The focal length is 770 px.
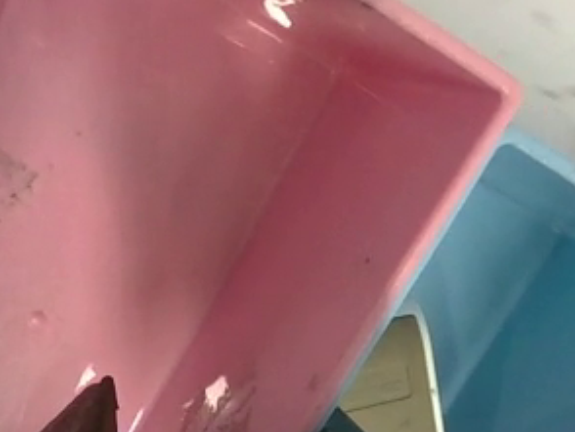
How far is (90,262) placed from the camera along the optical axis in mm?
161

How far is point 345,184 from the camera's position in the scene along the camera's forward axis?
14.0cm

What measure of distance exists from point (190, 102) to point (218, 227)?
2.7 cm

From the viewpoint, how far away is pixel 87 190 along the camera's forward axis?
15.8 cm

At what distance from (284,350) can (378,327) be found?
2.3cm

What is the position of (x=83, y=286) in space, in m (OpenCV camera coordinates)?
(-0.044, 0.015, 0.162)

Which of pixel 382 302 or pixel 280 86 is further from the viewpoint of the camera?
pixel 280 86

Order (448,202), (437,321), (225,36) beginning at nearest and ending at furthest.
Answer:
(448,202), (225,36), (437,321)

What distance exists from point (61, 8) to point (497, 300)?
12.6 cm

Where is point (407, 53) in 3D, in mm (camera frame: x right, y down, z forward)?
(18, -24, 121)

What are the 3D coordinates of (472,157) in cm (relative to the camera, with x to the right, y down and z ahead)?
(2.5, -0.8, 11.1)

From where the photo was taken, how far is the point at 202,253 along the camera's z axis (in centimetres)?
16.6

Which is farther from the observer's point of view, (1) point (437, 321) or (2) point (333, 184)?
(1) point (437, 321)

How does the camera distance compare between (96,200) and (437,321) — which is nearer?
(96,200)

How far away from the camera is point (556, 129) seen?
0.197 metres

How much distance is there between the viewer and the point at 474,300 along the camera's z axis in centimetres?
19.8

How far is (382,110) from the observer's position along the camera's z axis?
0.141m

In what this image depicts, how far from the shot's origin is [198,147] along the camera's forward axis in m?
0.162

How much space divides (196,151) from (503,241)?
3.27 inches

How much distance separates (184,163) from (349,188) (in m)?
0.041

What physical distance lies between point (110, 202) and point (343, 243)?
5.5 cm

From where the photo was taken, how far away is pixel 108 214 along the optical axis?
0.160m

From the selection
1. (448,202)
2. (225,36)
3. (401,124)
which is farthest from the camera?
(225,36)
